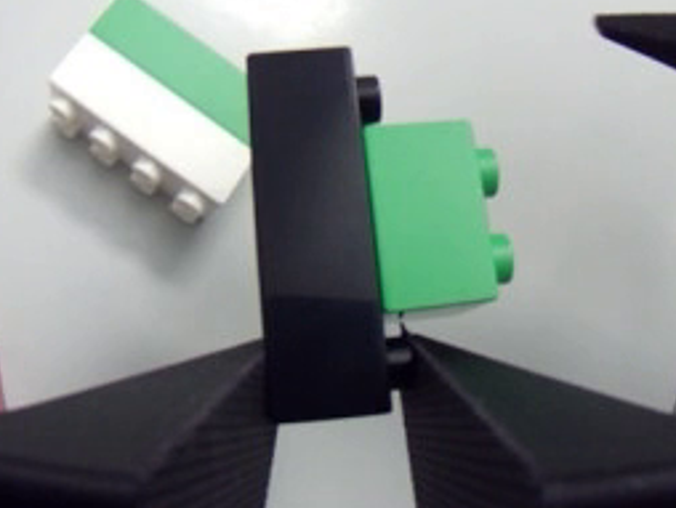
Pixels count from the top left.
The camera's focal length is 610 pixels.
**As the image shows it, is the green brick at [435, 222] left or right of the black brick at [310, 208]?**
right

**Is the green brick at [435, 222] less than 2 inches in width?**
yes

